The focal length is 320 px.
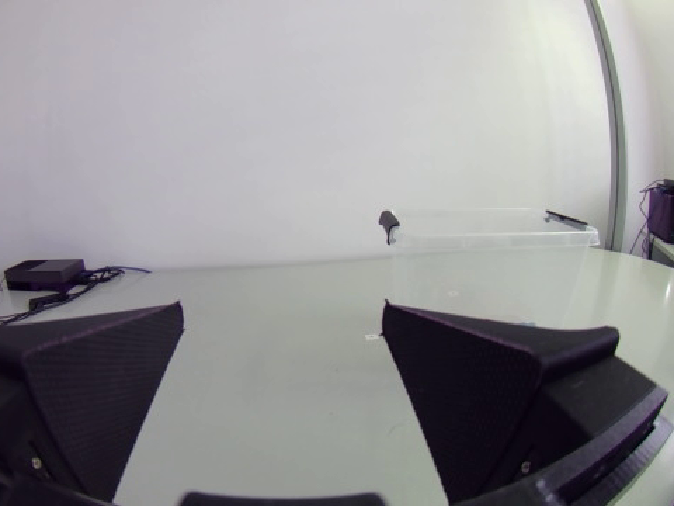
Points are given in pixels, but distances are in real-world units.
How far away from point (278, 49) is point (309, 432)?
2.593ft

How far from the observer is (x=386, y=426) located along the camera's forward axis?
0.956ft

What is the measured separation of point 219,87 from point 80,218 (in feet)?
1.739

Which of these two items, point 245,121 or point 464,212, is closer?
point 464,212

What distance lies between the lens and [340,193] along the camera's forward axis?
0.793m

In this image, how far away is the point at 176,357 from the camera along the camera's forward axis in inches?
15.45

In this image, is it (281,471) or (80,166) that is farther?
(80,166)

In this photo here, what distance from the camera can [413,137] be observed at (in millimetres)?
793

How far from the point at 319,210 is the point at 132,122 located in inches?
21.24

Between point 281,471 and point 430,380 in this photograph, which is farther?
point 281,471

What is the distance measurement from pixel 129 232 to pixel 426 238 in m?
0.745

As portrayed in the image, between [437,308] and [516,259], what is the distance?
10.6 centimetres

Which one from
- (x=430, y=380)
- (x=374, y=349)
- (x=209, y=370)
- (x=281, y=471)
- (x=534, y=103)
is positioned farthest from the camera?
(x=534, y=103)

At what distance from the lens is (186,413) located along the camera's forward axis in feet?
0.950

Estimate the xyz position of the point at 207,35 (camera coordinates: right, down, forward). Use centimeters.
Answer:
(-30.7, -54.8, 61.6)

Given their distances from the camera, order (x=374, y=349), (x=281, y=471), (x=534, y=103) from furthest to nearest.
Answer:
(x=534, y=103), (x=374, y=349), (x=281, y=471)

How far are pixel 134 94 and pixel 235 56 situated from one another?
0.283 meters

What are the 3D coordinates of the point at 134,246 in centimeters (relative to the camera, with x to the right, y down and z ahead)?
(-53.2, -0.9, 71.9)

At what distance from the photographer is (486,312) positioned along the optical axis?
347 millimetres

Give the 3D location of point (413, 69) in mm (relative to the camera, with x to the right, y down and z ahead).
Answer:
(227, -485, 745)

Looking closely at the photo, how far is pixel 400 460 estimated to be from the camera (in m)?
0.246

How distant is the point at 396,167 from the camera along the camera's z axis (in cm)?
80.6

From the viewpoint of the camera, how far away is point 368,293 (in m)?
0.632
